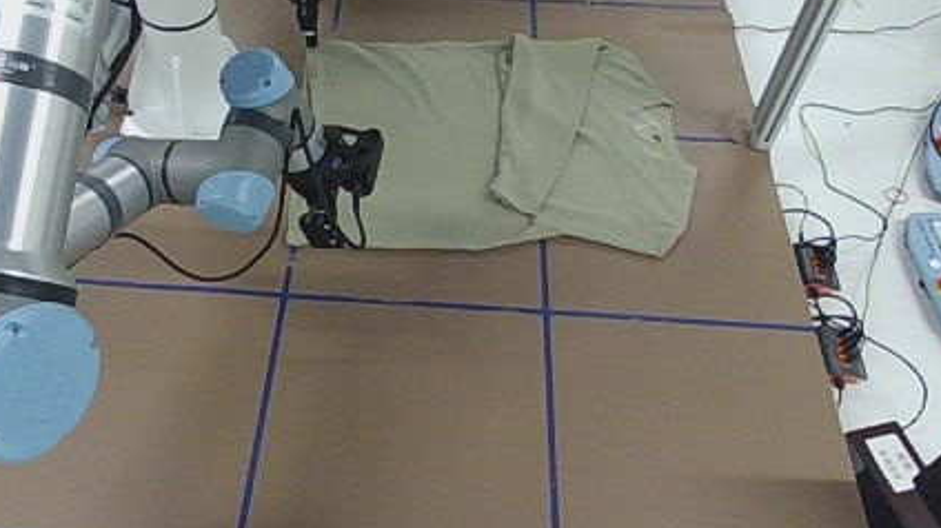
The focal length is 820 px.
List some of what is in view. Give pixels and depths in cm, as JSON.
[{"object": "orange black connector block", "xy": [815, 258], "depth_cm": 137.9}, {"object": "black power adapter", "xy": [886, 460], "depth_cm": 113.8}]
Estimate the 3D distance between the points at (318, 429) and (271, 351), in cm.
14.8
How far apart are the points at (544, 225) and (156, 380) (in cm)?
64.7
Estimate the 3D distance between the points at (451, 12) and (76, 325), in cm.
131.9
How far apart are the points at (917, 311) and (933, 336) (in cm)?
5.1
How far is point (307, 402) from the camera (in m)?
1.151
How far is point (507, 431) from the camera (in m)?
1.123
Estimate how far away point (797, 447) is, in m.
1.110
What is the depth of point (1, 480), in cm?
108.0
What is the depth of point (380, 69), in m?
1.558
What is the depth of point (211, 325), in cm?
122.1
